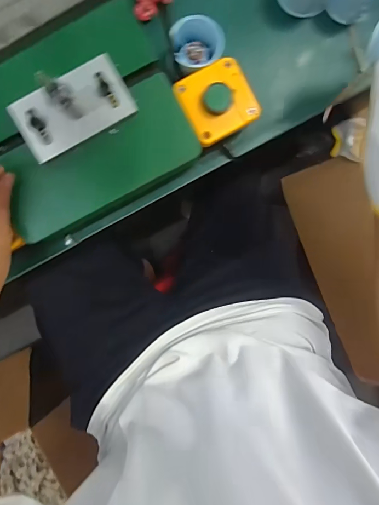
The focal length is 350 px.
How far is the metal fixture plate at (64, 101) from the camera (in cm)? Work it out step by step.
Opposite edges: (20, 134), (121, 77)
Actual size ≈ 10.6 cm
Size in the image = √((121 - 20)² + (134 - 77)²) = 116 px
Depth = focal length × actual size / size in the image = 350 × 10.6 / 116 = 32.0 cm
